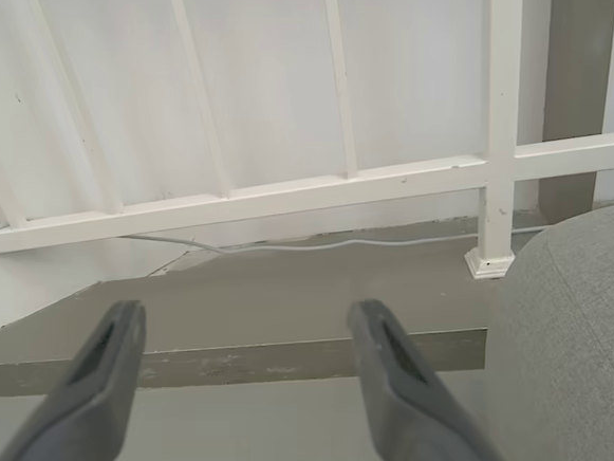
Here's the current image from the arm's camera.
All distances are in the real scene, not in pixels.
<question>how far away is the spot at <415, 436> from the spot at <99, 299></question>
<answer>Best guess: 97.1 cm.</answer>
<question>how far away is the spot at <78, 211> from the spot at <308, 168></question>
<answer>Best guess: 45.6 cm.</answer>
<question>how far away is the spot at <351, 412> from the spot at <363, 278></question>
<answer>Best guess: 24.1 cm.</answer>
